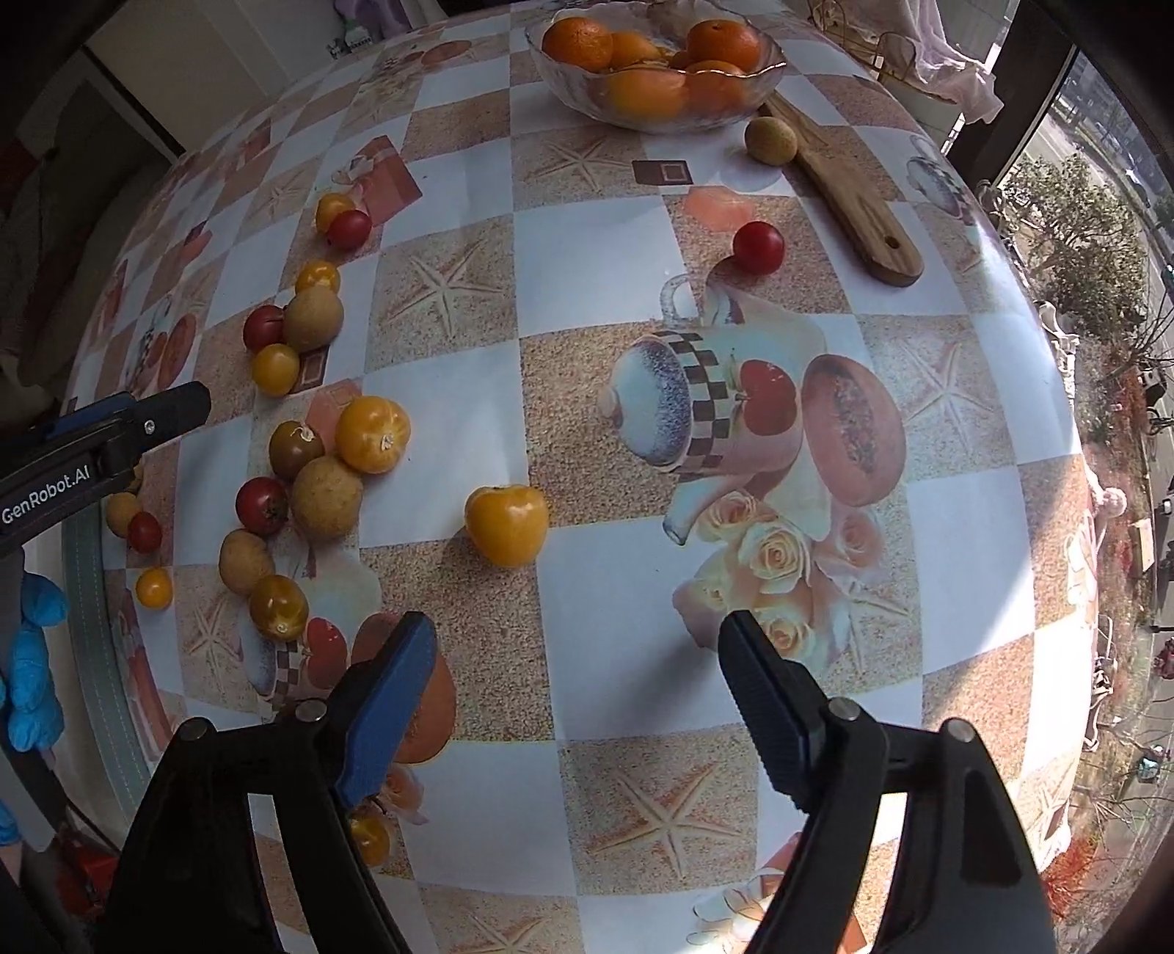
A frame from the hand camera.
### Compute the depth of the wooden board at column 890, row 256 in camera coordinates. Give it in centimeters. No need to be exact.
13 cm

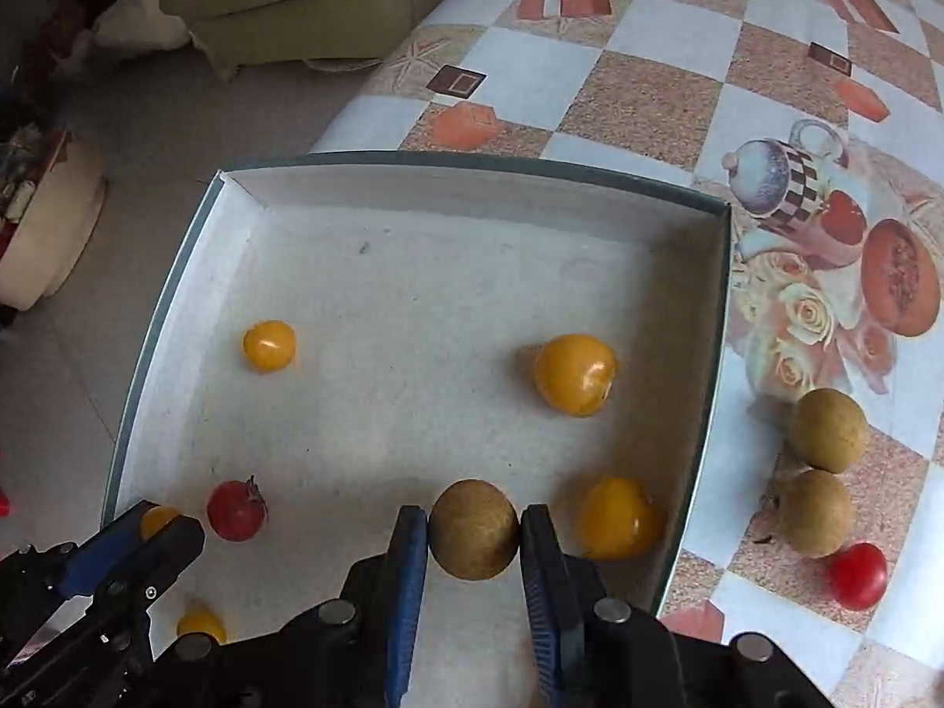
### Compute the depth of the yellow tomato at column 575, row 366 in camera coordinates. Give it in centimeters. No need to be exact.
13 cm

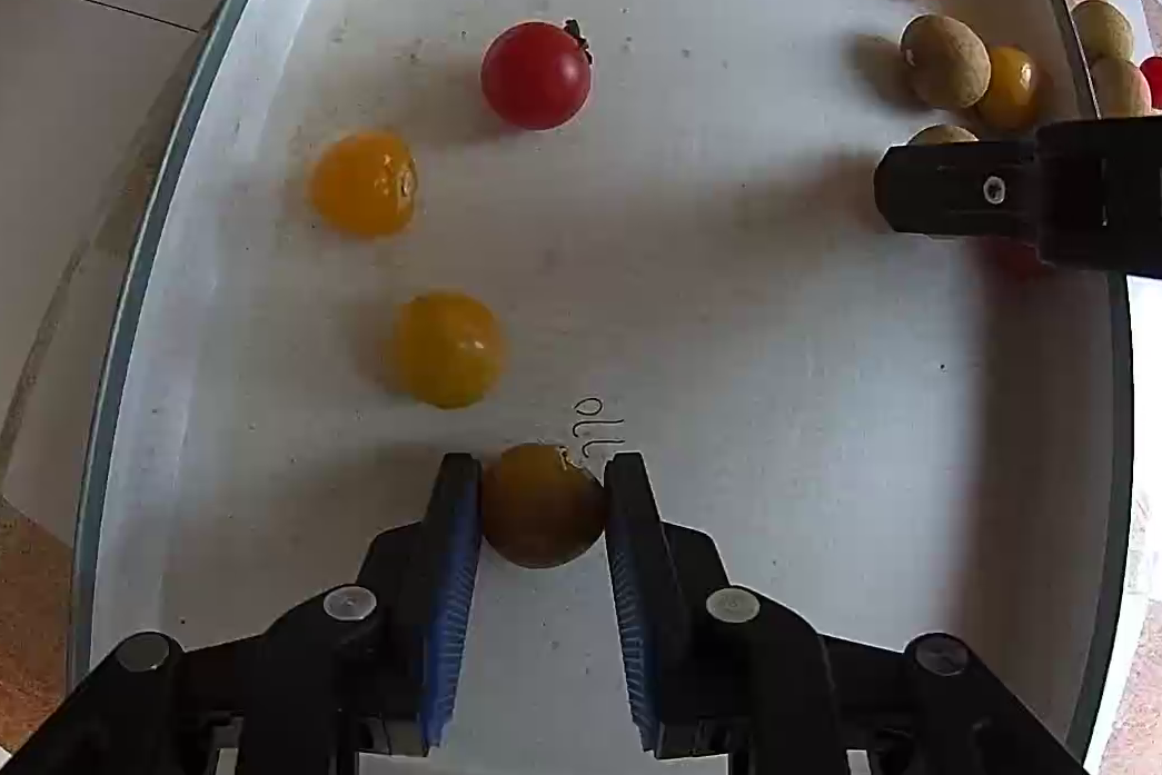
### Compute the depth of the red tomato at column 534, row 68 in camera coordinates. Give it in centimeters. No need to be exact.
13 cm

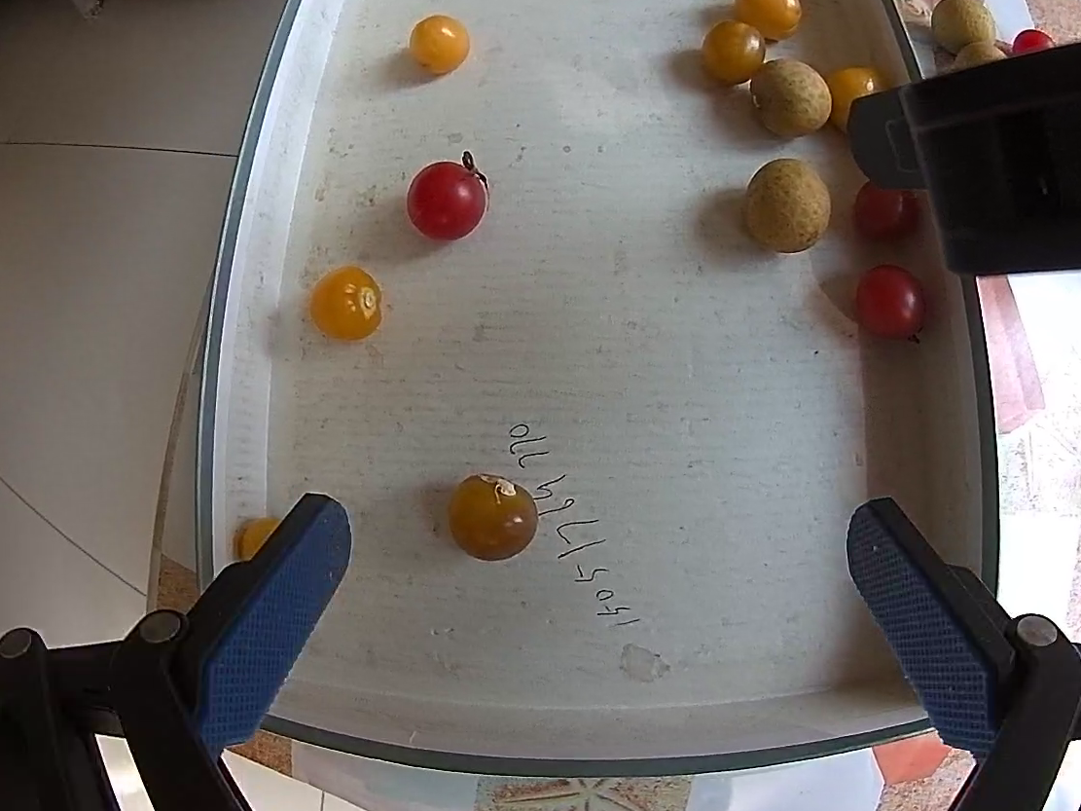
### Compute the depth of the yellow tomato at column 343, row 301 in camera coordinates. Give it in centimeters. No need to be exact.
16 cm

